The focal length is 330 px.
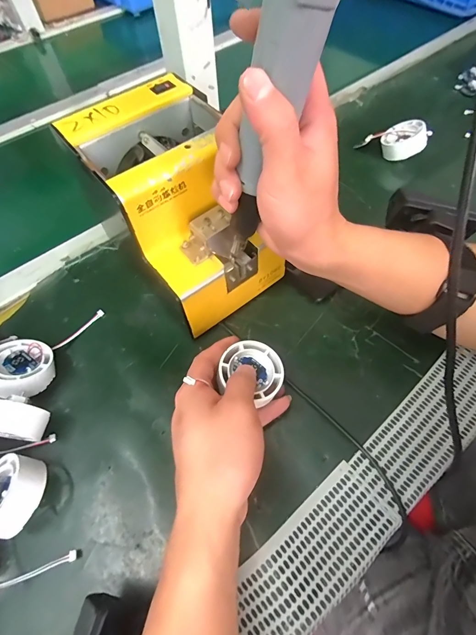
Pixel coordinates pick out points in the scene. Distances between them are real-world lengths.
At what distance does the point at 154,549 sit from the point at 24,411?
0.489ft

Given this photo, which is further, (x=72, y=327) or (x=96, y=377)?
(x=72, y=327)

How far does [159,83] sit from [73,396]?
30.2cm

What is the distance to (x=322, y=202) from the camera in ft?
0.669

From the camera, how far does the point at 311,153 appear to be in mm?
184

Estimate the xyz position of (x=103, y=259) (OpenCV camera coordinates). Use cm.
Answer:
(-16.3, -7.1, 39.8)

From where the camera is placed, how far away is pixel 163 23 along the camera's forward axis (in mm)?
317

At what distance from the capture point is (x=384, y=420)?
11.21 inches

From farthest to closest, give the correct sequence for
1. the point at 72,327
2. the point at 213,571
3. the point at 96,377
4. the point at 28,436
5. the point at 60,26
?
the point at 60,26
the point at 72,327
the point at 96,377
the point at 28,436
the point at 213,571

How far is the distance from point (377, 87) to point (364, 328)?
1.463 ft

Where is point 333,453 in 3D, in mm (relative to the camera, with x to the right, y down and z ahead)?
(79, 112, 272)

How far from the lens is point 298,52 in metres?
0.155

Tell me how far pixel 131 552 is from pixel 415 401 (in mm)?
259

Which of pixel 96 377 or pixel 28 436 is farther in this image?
pixel 96 377

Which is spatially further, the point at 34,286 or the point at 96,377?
the point at 34,286

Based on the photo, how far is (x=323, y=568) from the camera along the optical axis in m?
0.233

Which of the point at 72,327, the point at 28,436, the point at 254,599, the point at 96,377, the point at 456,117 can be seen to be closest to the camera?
the point at 254,599

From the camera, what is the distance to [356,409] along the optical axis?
11.42 inches

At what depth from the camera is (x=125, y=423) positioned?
11.53 inches

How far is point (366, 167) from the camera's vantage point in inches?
18.48

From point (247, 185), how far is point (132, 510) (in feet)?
0.860

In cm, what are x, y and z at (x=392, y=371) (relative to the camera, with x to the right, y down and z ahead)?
(14.5, 5.0, 30.8)

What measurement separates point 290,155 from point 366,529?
10.29 inches
